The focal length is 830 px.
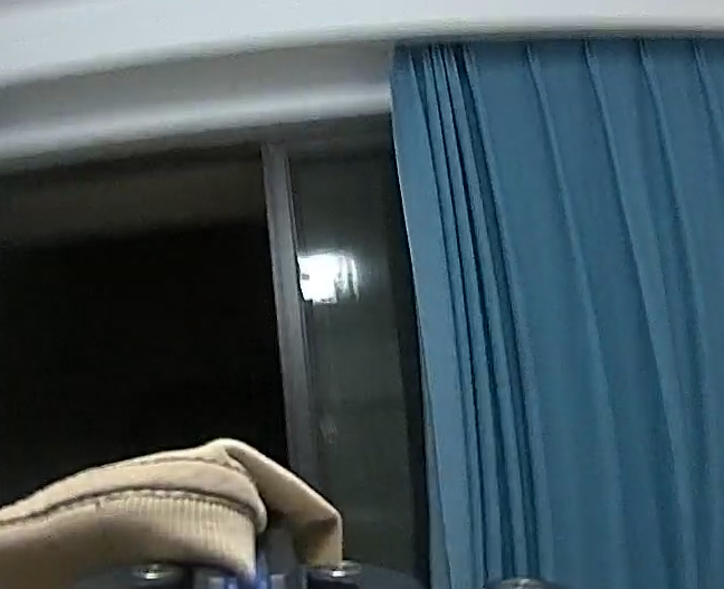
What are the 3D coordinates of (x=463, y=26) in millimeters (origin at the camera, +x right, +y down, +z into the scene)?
(259, -653, 1957)

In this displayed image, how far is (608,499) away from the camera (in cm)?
182.2

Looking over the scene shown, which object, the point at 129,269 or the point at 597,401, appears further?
the point at 129,269

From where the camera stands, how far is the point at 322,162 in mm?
2248

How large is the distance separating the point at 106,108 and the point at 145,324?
1.994ft

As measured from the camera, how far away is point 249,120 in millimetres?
2176

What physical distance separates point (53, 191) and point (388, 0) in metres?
1.095

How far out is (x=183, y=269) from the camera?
225.8cm

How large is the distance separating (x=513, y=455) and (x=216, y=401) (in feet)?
2.653

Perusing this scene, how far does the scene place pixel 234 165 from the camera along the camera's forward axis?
227.7 cm

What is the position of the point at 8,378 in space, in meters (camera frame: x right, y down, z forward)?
(-1.000, 0.234, 2.204)

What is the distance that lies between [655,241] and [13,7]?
1.722 m

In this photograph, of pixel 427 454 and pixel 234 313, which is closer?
pixel 427 454

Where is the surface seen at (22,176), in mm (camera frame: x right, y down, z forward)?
(-981, -358, 2273)

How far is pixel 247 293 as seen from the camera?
7.323ft

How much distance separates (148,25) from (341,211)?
2.305 ft

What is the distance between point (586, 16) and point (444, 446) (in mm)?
1111

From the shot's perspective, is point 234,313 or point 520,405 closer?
point 520,405

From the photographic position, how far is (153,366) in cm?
221.4

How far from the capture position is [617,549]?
5.886 ft

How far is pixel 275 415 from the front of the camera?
84.42 inches
